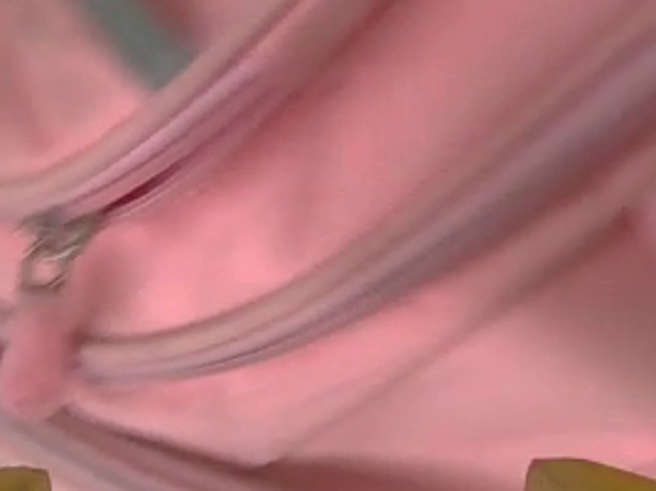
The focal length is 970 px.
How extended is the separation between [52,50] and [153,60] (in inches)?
0.95

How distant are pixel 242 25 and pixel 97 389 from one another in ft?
0.256

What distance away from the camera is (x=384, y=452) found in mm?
179

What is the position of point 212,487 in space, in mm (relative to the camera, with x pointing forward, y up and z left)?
(183, -44, 22)

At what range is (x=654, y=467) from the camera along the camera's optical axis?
0.168 m

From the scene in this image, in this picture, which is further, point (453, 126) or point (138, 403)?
point (138, 403)

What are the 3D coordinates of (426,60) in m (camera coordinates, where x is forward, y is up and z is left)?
(0.153, 0.029, -0.015)

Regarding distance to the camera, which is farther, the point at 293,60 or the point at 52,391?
the point at 52,391

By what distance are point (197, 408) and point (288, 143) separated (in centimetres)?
5.5

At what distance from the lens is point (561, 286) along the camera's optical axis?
16.4 cm

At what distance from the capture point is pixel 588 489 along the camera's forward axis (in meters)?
0.085

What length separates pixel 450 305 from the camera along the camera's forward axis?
0.165 m

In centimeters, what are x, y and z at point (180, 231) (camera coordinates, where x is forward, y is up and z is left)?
(17.1, 0.3, 2.6)

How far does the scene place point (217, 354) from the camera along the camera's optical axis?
171mm

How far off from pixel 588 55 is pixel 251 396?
8.3 cm

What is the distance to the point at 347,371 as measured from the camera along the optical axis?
0.172 metres

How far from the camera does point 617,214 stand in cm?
16.0

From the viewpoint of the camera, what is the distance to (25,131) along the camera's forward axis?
164 mm

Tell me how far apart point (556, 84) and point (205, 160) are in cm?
5.6

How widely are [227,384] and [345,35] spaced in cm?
6.7

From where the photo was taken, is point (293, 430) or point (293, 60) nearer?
point (293, 60)
